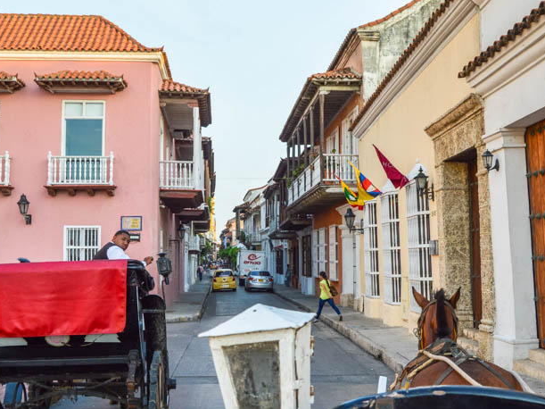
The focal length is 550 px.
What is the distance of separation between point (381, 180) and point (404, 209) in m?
2.44

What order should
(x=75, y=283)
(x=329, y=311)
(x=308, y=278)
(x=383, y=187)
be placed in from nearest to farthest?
1. (x=75, y=283)
2. (x=383, y=187)
3. (x=329, y=311)
4. (x=308, y=278)

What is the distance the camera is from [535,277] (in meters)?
6.65

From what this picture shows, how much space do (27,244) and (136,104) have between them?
17.3ft

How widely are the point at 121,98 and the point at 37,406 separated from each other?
13.0m

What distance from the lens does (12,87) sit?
17.0m

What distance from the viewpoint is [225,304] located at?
2356cm

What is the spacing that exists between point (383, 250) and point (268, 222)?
3594 centimetres

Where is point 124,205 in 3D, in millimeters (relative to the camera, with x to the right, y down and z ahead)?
(-4426, 51, 17111)

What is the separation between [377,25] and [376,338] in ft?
35.3

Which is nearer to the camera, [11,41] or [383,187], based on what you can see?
[383,187]

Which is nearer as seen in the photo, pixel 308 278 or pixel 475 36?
pixel 475 36

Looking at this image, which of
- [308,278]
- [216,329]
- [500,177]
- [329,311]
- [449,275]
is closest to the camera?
[216,329]

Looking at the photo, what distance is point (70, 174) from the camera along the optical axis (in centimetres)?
1694

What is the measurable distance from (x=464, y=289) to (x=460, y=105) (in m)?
2.99

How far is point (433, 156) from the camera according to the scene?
9625mm

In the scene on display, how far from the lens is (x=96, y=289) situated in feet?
14.0

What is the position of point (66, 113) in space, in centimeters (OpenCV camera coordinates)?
(-617, -272, 1738)

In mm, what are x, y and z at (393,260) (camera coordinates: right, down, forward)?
(2778, 1275, 12467)

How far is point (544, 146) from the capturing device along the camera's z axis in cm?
647

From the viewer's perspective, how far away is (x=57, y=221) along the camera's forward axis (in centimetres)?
1705

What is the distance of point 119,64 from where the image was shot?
687 inches
